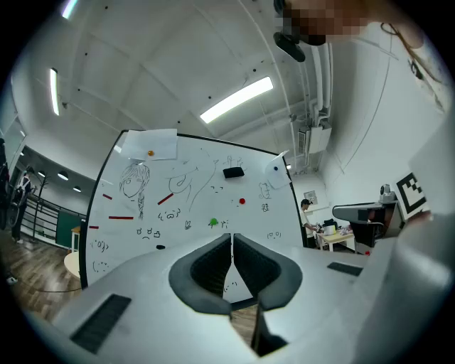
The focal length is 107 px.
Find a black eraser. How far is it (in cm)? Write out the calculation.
Location: (232, 172)
Endpoints: (223, 174), (243, 171)
Apparent size = √((243 − 223)² + (174 − 171)²) = 20 px
Physical size ≈ 11.0 cm
Distance = focal length × physical size ÷ apparent size = 107 × 11.0 ÷ 20 = 58.9 cm
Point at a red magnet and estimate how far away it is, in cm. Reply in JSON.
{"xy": [243, 202], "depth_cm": 54.5}
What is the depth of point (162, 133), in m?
0.561
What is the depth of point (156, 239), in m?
0.353
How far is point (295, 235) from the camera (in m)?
0.563
